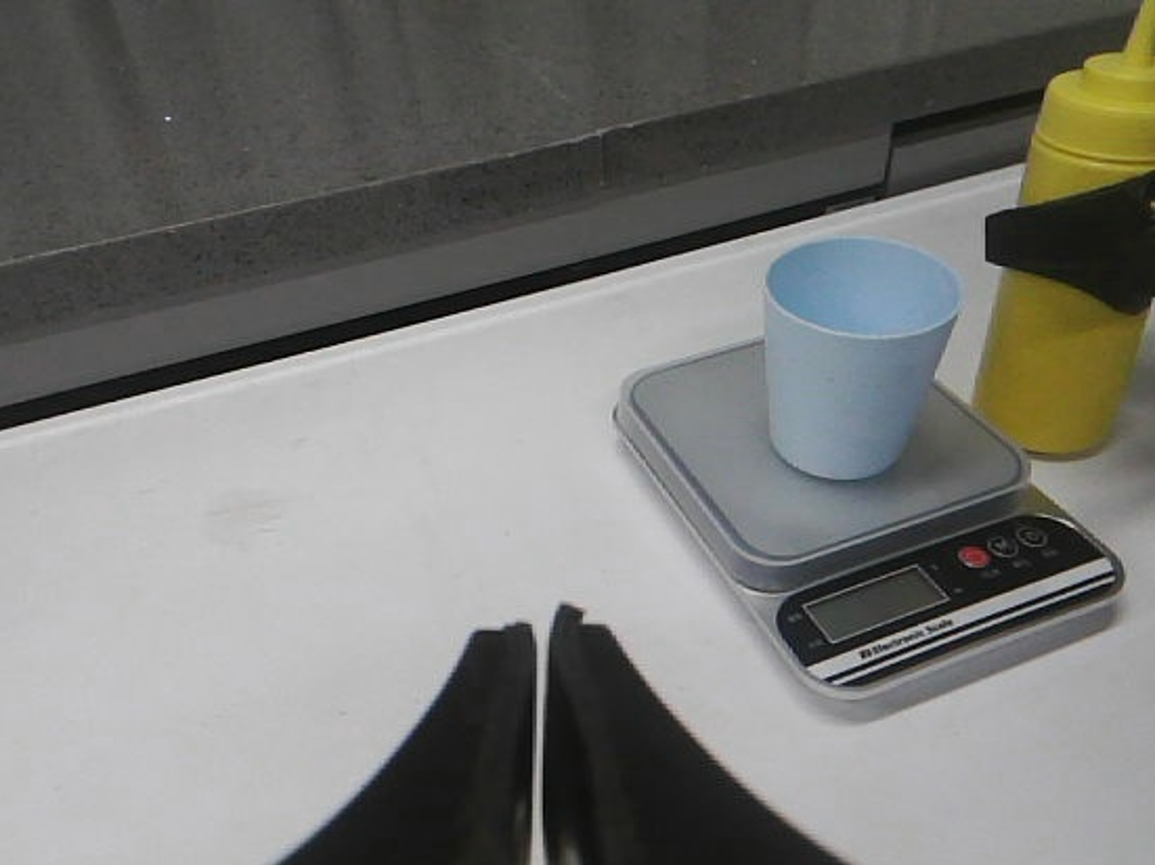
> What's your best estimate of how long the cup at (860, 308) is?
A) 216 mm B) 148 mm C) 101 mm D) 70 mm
C
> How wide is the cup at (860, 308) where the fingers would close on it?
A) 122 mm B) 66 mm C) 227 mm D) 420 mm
B
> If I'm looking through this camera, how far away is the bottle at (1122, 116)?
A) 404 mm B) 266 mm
A
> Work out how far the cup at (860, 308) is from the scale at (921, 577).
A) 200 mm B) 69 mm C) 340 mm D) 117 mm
D
